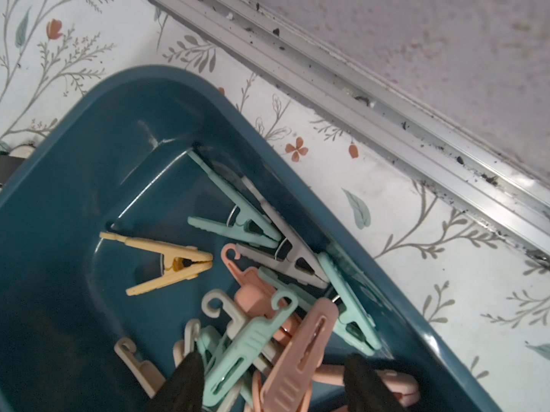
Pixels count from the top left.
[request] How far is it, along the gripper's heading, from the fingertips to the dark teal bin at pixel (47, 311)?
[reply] 1.9 in or so.
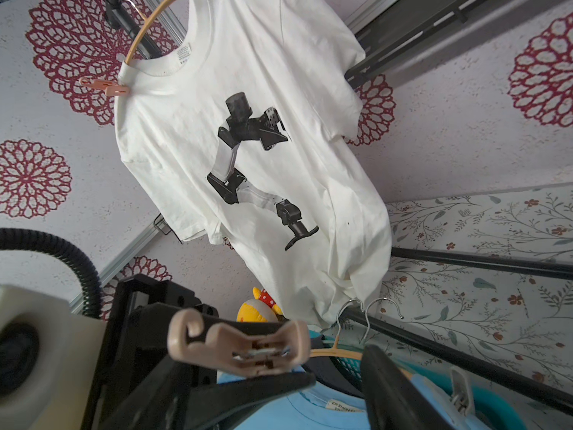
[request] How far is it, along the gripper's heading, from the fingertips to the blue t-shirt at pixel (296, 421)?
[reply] 4.5 in or so.
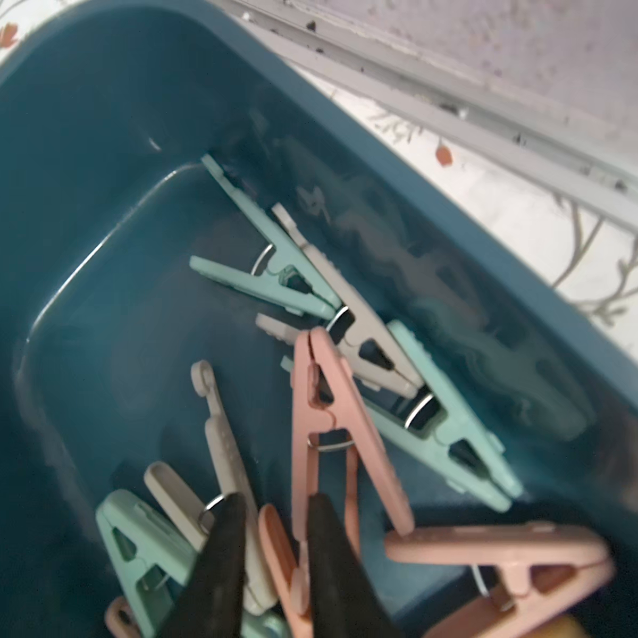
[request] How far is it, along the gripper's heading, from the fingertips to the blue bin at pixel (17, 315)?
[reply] 2.9 in or so.
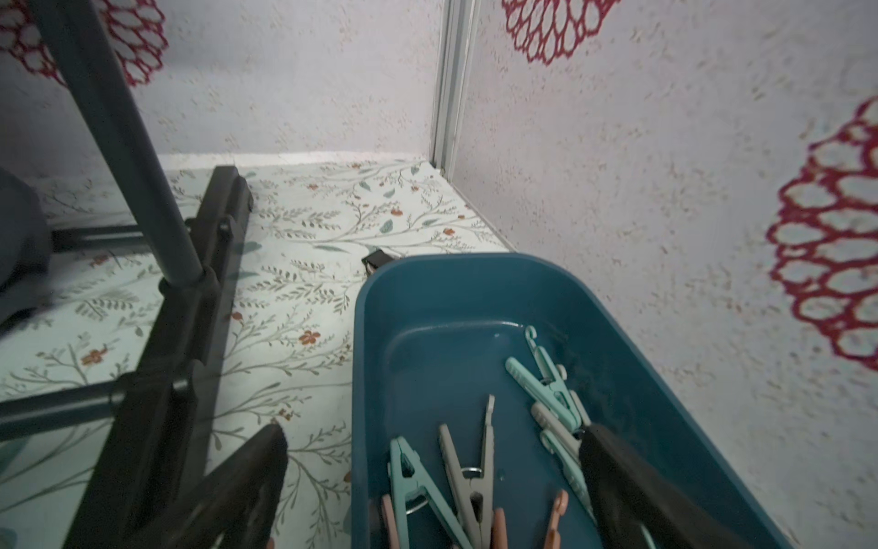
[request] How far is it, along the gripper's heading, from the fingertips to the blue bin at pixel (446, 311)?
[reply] 6.0 in or so.
